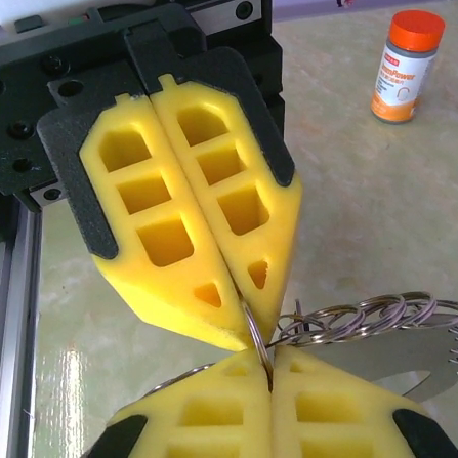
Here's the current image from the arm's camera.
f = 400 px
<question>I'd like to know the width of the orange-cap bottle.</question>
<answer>Approximately 0.049 metres.</answer>
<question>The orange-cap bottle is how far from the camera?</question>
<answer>Approximately 0.381 metres.</answer>
